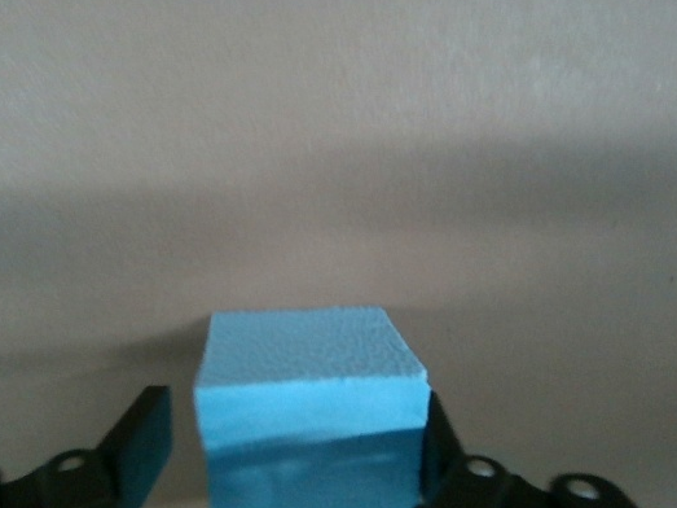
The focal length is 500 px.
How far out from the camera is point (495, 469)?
0.367 feet

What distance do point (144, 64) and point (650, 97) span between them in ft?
0.550

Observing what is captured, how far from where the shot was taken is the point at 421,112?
0.159 m

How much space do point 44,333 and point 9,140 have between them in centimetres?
6.1

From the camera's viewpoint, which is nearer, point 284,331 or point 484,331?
point 284,331

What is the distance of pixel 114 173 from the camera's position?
14.8 cm

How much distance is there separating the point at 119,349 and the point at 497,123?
0.143m

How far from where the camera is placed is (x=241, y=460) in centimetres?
12.6

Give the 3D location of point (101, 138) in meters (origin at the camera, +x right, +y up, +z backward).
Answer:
(-0.071, 0.035, -0.146)

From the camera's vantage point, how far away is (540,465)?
0.195 m

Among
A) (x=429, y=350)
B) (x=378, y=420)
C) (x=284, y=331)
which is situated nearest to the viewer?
(x=378, y=420)

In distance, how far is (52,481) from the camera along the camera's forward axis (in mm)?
103

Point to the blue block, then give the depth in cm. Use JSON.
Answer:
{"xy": [312, 414], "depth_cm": 12.7}

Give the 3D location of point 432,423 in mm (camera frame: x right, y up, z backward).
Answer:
(25, -45, -136)

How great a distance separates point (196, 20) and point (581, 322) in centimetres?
16.7

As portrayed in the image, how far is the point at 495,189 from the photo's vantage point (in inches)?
6.62

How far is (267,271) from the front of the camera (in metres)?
0.163

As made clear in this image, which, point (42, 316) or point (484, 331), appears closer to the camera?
point (42, 316)
